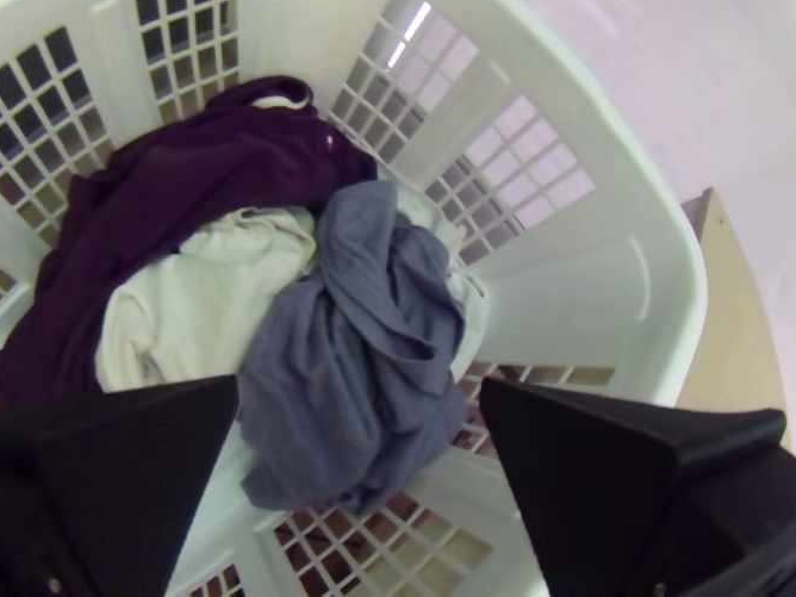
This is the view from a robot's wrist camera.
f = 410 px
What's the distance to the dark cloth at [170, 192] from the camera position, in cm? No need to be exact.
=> 26 cm
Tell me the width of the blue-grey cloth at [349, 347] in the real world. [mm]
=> 147 mm
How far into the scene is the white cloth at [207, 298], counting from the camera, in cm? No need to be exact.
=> 25 cm
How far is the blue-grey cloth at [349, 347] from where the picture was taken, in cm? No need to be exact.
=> 25 cm
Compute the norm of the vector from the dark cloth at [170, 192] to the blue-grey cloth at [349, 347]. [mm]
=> 160 mm
